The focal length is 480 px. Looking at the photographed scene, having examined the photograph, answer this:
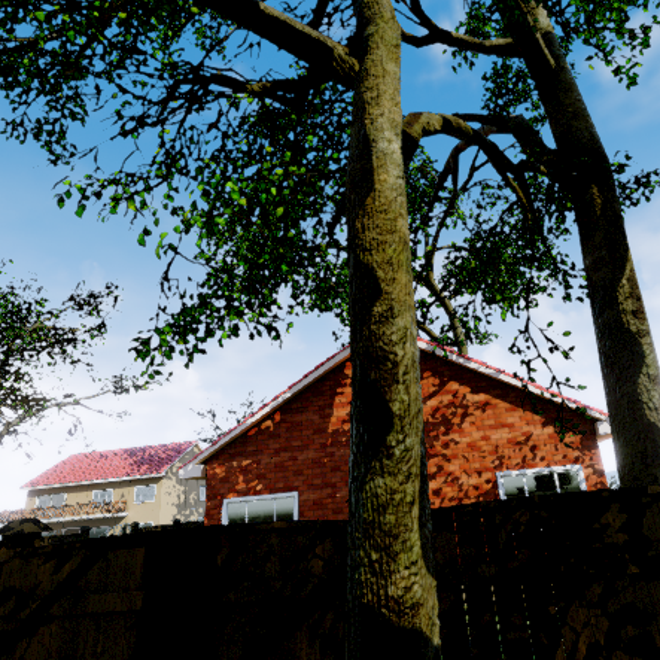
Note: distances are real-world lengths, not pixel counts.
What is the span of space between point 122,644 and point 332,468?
8653 millimetres

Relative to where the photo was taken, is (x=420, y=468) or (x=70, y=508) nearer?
(x=420, y=468)

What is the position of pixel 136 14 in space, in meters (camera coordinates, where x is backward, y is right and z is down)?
(-5.95, -2.31, -3.83)

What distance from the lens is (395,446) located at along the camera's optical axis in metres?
2.32

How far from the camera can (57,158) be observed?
1201cm

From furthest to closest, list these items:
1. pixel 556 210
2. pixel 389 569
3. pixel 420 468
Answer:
1. pixel 556 210
2. pixel 420 468
3. pixel 389 569

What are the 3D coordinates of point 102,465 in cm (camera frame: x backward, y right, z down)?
(-4786, -2089, 1259)

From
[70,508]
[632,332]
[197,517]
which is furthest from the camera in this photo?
[197,517]

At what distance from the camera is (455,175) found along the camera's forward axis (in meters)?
14.0

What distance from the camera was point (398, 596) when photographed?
2106 mm

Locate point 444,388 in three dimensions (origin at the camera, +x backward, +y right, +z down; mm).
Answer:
(-12326, 3066, 1525)

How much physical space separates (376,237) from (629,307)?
589cm

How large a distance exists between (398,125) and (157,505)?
151 ft

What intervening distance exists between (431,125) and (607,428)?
31.5 ft

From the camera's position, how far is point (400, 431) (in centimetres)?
235

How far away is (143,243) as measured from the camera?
875 centimetres

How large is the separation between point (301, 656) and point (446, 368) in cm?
953

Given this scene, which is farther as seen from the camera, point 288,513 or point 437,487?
point 288,513

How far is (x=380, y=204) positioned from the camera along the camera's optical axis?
2.77 m

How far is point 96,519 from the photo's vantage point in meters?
44.5

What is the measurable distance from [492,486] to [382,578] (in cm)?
1025

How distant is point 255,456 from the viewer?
13.1 meters

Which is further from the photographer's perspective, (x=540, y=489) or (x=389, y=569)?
(x=540, y=489)
